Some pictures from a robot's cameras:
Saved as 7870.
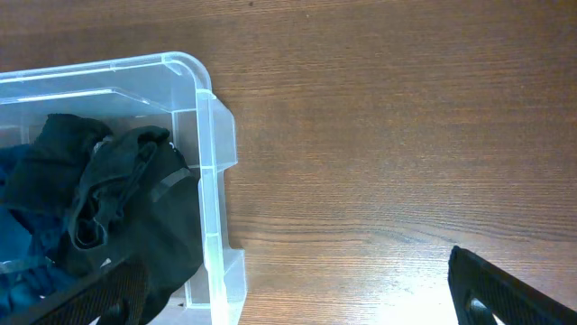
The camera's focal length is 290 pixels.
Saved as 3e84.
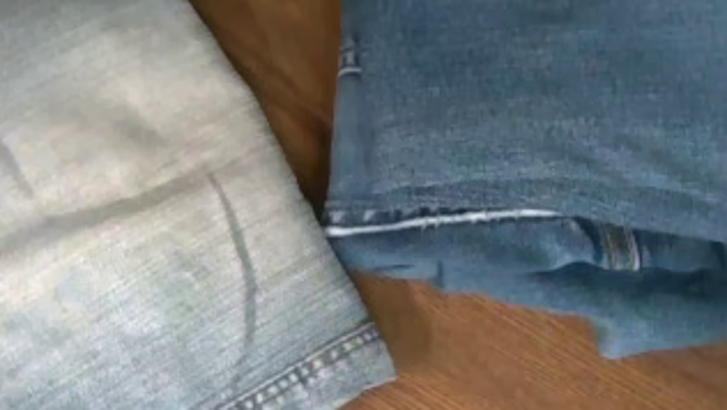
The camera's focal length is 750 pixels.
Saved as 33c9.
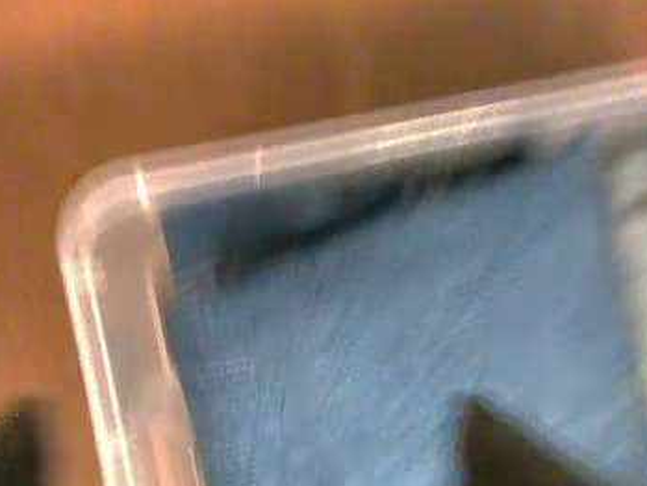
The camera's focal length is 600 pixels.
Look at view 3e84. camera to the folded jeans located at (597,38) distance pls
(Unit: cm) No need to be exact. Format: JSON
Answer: {"result_cm": 25}
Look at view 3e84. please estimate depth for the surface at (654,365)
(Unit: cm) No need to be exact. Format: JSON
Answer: {"result_cm": 29}
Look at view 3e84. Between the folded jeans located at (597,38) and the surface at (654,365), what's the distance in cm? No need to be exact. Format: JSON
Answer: {"result_cm": 13}
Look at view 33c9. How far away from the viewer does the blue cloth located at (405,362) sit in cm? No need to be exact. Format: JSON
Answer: {"result_cm": 23}
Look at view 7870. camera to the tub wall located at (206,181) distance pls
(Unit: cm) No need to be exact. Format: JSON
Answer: {"result_cm": 23}
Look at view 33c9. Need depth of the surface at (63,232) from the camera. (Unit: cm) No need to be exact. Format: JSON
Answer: {"result_cm": 33}
